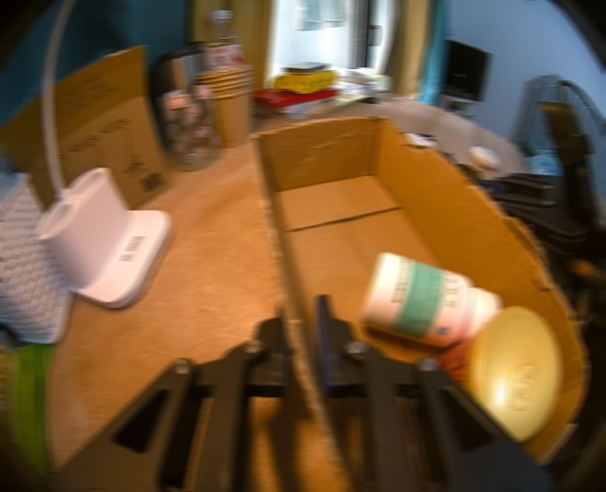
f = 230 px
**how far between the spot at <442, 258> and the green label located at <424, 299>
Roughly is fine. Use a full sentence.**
A string stretched from the spot at <442, 258> to the green label located at <424, 299> would measure 8 centimeters.

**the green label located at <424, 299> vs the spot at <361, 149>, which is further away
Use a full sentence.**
Between the spot at <361, 149> and the green label located at <424, 299>, the one that lies farther from the camera is the spot at <361, 149>.

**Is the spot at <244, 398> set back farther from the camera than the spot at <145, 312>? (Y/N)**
N

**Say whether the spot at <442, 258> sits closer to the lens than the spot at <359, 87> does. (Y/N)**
Y

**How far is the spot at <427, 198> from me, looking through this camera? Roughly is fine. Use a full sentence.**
Relative to the camera, the spot at <427, 198> sits at a depth of 16 centimeters.

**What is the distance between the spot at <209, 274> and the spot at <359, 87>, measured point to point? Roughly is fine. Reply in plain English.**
Straight-line distance, the spot at <209, 274> to the spot at <359, 87>: 57 centimeters.

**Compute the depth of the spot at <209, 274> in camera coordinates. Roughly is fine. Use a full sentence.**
The spot at <209, 274> lies at roughly 16 centimeters from the camera.

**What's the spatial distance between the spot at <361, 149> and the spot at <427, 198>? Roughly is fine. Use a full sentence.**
Measured in 3D, the distance from the spot at <361, 149> to the spot at <427, 198> is 8 centimeters.

